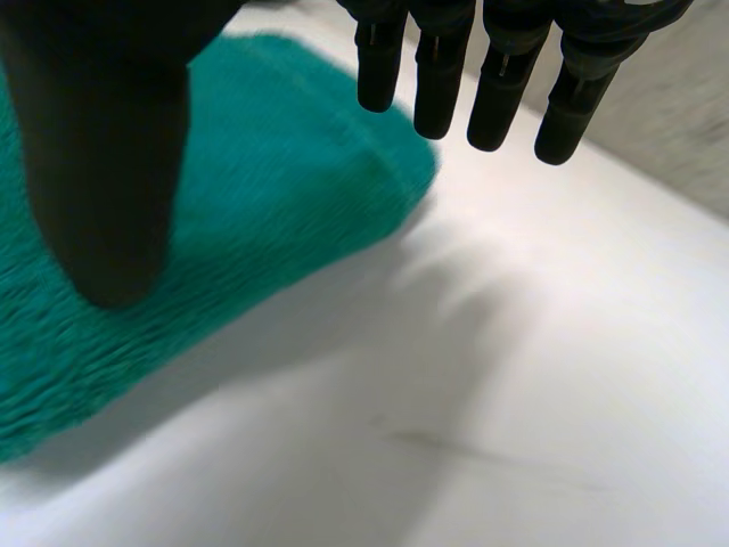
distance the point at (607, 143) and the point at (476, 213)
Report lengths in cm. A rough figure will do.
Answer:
Approximately 37 centimeters.
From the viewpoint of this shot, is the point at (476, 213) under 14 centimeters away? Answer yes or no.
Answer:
no
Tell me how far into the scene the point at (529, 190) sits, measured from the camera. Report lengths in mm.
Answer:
The camera is 338 millimeters from the point at (529, 190).
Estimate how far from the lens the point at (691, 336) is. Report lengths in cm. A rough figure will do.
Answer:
Somewhere near 26 centimeters.
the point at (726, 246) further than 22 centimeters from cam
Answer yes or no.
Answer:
yes
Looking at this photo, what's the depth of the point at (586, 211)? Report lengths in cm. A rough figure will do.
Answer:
It's about 35 centimeters away.
